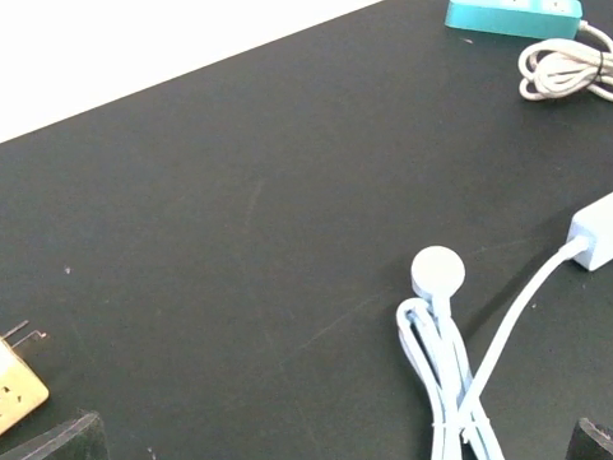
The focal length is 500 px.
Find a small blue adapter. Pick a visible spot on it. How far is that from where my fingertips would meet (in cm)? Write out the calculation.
Where the fingertips would meet: at (338, 451), depth ≈ 9.6 cm
Small blue adapter: at (491, 10), depth ≈ 60.4 cm
Forward = object depth − fingertip depth = 60.4 − 9.6 = 50.8 cm
Right of the fingertips ≈ 19.0 cm
Down from the fingertips ≈ -36.0 cm
Distance = √(forward² + right² + down²) = √(50.8² + 19.0² + (-36.0)²) = 65.1 cm
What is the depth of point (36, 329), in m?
0.351
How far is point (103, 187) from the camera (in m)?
0.442
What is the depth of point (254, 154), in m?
0.472
